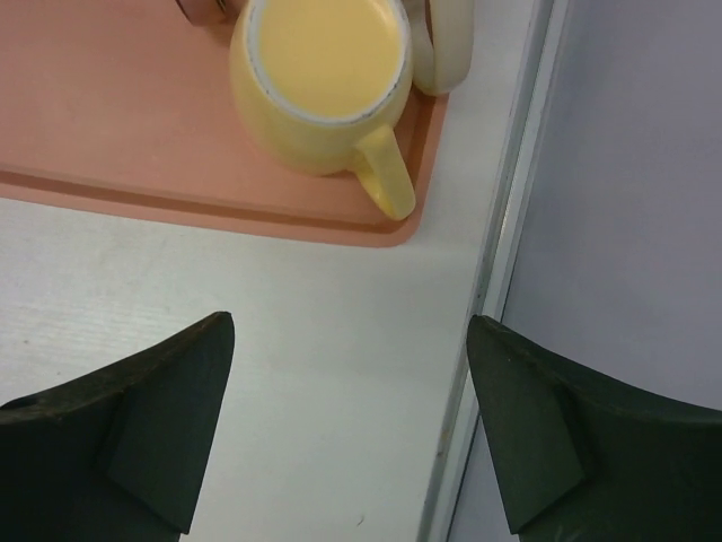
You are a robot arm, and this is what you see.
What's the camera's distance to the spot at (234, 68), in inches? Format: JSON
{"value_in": 6.6}
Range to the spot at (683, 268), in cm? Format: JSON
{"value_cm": 20.6}
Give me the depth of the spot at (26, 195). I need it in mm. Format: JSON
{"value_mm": 218}
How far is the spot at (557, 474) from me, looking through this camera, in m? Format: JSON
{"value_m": 0.086}
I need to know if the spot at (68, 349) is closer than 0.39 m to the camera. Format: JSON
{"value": true}
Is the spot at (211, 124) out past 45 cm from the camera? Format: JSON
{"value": false}
